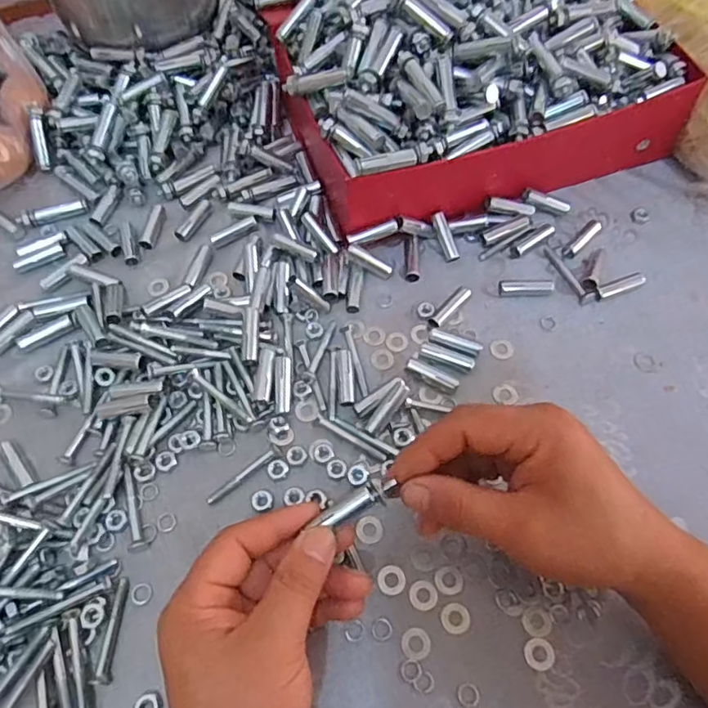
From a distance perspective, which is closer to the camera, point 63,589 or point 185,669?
point 185,669

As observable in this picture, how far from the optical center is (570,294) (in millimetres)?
441

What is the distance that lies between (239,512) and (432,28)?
361 mm

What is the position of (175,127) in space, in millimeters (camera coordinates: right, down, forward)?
(-156, -197, 502)

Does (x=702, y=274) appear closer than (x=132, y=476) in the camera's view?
No

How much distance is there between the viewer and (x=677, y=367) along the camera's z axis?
0.41 meters

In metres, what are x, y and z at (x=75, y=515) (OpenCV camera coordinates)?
(-0.174, 0.101, 0.359)

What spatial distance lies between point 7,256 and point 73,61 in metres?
0.21

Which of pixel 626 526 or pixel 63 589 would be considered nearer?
pixel 626 526

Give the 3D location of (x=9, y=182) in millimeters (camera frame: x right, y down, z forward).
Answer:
(-293, -146, 490)

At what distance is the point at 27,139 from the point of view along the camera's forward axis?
49.1 centimetres

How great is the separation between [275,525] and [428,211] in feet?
0.91

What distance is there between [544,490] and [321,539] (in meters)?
0.11

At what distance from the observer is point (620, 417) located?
39.5 cm

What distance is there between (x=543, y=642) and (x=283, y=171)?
0.40 m

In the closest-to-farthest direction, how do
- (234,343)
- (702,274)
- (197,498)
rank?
(197,498) → (234,343) → (702,274)

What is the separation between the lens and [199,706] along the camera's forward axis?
242 mm

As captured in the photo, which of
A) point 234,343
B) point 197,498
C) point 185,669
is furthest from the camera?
point 234,343

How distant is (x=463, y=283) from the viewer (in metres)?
0.45

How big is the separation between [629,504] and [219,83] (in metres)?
0.46

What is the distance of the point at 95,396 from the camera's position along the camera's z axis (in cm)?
39.9

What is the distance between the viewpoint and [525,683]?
321mm

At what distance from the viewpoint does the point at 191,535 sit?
0.36m
